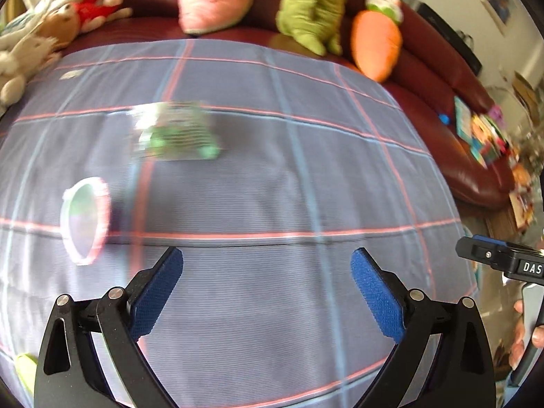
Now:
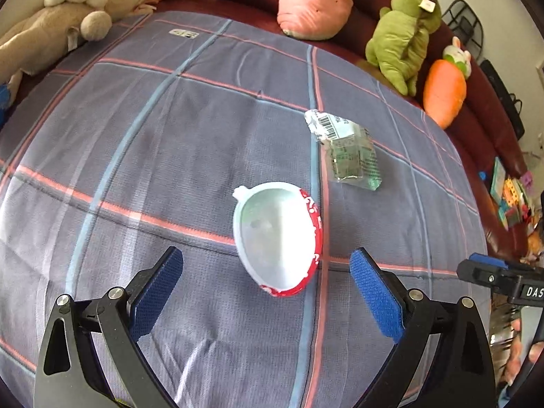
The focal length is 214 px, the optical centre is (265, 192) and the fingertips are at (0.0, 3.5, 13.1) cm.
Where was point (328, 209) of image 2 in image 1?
[148, 190]
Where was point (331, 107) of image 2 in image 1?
[179, 93]
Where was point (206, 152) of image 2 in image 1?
[65, 171]
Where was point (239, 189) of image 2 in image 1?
[67, 191]
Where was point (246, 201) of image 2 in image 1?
[72, 199]
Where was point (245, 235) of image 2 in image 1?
[73, 223]
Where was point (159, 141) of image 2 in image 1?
[42, 172]
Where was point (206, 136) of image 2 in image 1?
[66, 159]
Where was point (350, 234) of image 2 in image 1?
[168, 209]
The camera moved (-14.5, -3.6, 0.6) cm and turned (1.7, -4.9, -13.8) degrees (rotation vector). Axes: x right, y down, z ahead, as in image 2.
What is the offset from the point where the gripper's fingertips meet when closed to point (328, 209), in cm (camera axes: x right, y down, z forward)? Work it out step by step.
Match in image 1: (148, 190)
Lens distortion: too large to triangulate
Estimated depth ~ 17.9 cm
Right of the camera ~ 5.5 cm
Down from the camera ~ 1.5 cm
Offset = (right, down, depth) - fingertips = (5.5, 1.5, 17.9) - (0.0, 3.5, 13.1) = (5.5, -2.0, 4.8) cm
Between the fingers? no
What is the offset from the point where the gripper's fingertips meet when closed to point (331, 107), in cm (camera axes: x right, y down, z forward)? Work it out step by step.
Match in image 1: (179, 93)
Lens distortion: too large to triangulate
Estimated depth ~ 26.0 cm
Right of the camera ~ 8.8 cm
Down from the camera ~ -11.3 cm
Offset = (right, down, depth) - fingertips = (8.8, -11.3, 26.0) - (0.0, 3.5, 13.1) = (8.8, -14.8, 12.9) cm
Between the fingers? no
